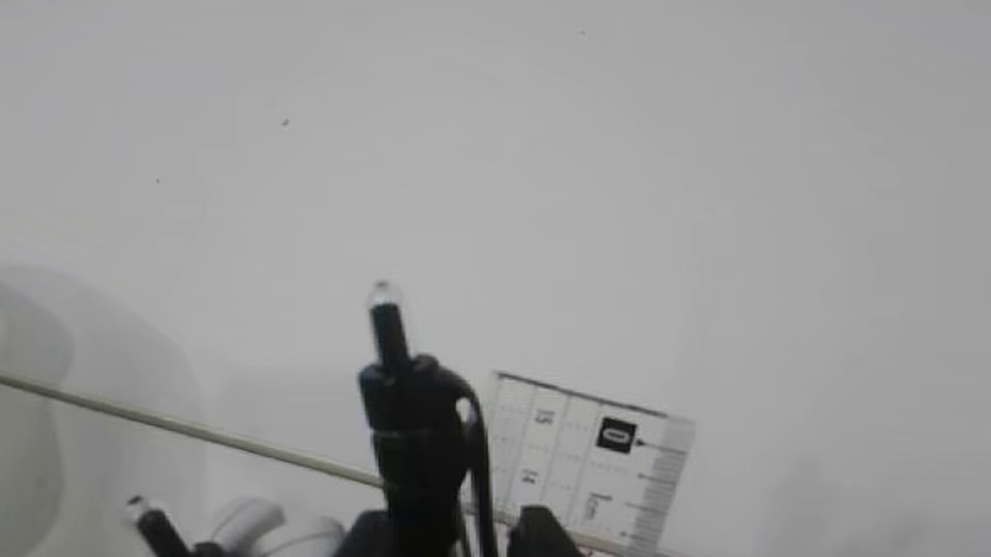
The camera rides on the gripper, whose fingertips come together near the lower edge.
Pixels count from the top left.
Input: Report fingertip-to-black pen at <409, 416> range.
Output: Approximately 2.4cm.
